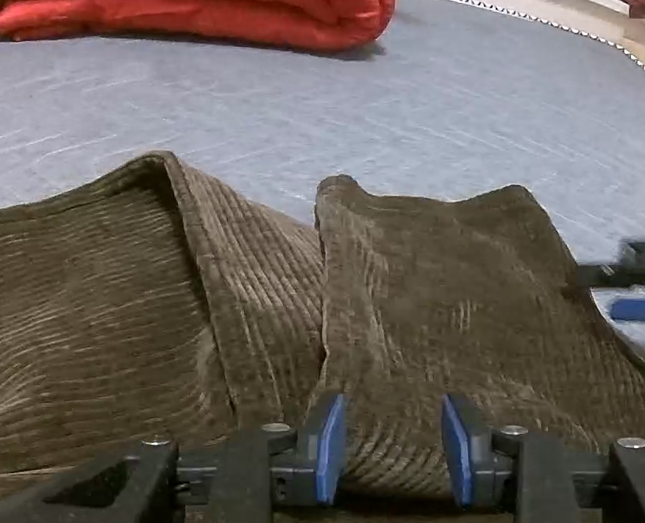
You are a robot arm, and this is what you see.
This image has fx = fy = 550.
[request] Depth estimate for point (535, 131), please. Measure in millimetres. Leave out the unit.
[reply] 662
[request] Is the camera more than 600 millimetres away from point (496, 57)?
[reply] yes
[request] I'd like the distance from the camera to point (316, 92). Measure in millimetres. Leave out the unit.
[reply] 627
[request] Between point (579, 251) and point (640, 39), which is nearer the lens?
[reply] point (579, 251)
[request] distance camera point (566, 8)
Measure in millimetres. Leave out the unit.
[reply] 1215
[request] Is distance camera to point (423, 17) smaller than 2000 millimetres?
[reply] yes
